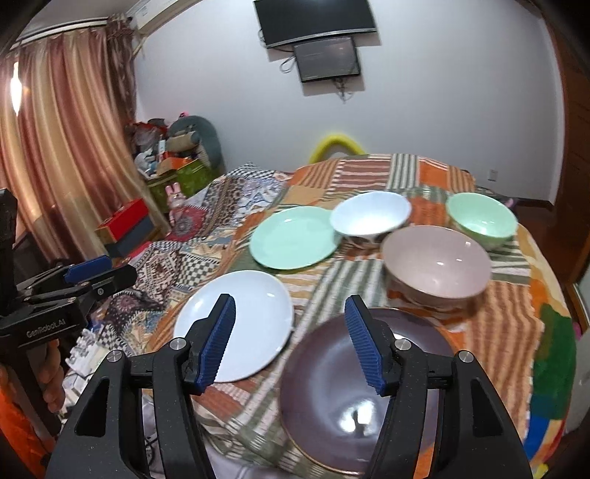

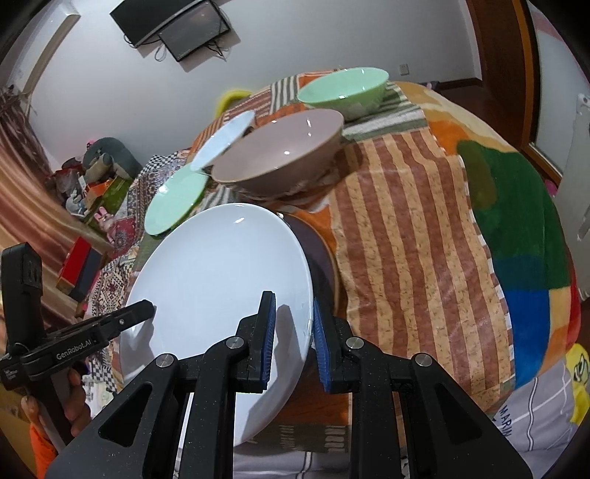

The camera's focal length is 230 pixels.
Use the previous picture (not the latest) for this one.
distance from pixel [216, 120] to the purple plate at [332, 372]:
184 centimetres
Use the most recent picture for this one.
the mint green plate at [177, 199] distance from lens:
42 centimetres
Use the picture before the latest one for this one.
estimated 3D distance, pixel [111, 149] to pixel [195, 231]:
114 centimetres
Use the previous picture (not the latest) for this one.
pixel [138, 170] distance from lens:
145 centimetres
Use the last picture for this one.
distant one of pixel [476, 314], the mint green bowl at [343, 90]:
the mint green bowl at [343, 90]
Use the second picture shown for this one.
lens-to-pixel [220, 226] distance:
19 centimetres
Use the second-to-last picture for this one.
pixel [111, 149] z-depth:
120 centimetres
